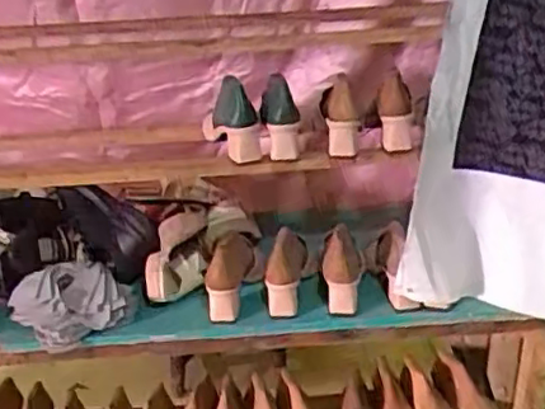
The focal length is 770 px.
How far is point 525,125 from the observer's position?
127.7 cm

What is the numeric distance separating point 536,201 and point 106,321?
2.499 ft

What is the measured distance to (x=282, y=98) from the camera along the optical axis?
4.546 feet

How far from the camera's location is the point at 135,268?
145.3cm

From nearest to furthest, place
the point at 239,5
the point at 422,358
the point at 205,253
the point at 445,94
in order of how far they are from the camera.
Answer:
the point at 445,94
the point at 205,253
the point at 239,5
the point at 422,358

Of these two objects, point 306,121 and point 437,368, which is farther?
point 437,368

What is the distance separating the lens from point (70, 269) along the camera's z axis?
133.4 cm

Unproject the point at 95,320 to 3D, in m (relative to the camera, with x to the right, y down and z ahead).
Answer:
(-0.299, 0.197, 1.290)

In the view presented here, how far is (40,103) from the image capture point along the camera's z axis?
1604 mm

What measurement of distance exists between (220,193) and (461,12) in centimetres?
57.0

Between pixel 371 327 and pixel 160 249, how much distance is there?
40.1cm

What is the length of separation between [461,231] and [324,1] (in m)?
0.658

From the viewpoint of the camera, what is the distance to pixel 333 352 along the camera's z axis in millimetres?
2155

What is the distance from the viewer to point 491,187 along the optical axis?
1303mm

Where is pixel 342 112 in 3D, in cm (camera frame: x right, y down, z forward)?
(13.2, -17.4, 144.8)

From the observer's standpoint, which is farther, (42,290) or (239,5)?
(239,5)

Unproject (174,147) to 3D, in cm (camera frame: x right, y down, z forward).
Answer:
(-19.2, -11.1, 149.8)

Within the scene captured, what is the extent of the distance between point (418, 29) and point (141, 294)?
714 mm

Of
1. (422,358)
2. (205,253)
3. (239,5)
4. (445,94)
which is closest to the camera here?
(445,94)

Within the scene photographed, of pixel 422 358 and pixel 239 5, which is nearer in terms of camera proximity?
pixel 239 5

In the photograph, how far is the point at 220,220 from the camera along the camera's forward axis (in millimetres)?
1393

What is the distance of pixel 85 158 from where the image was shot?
1.565 meters

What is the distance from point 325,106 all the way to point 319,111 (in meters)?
0.042
